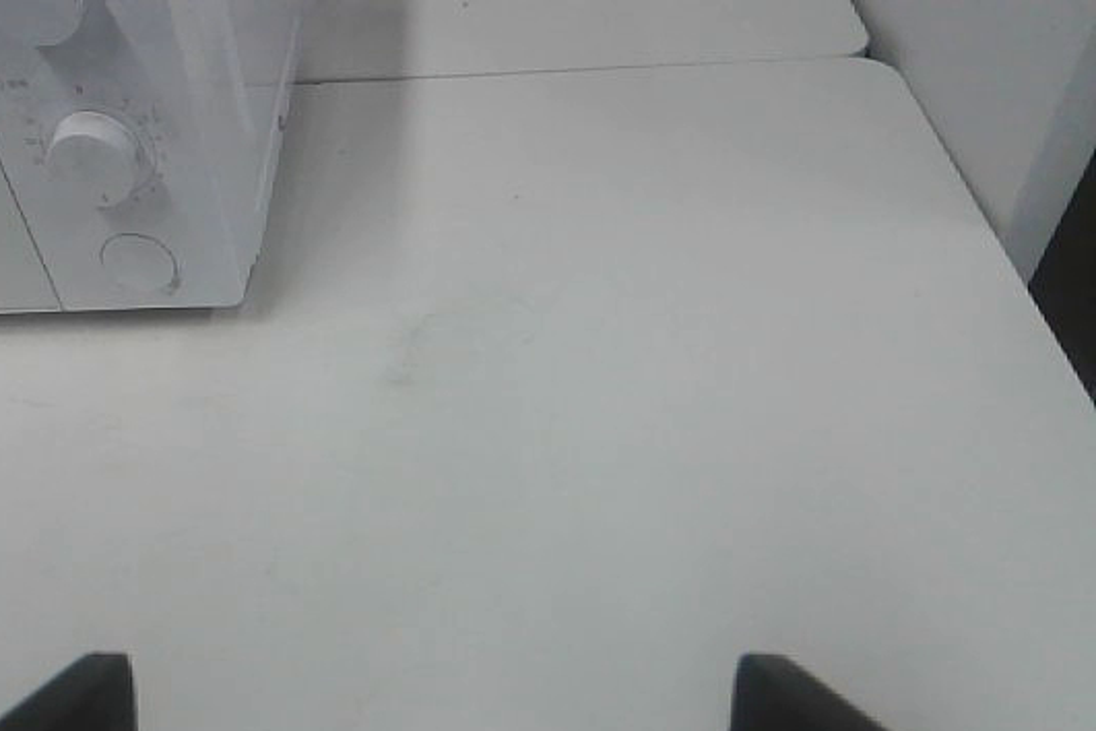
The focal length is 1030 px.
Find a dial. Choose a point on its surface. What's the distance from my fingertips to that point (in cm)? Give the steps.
Where the fingertips would meet: pixel (437, 722), depth ≈ 12.0 cm
Dial: pixel (98, 155), depth ≈ 43.9 cm
Ahead = object depth - fingertip depth = 43.9 - 12.0 = 31.9 cm
Right of the fingertips ≈ -14.3 cm
Down from the fingertips ≈ -15.8 cm
Straight-line distance = √(ahead² + right² + down²) = √(31.9² + (-14.3)² + (-15.8)²) = 38.4 cm
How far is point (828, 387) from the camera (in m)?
0.48
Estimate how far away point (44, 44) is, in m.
0.40
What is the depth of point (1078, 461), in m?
0.45
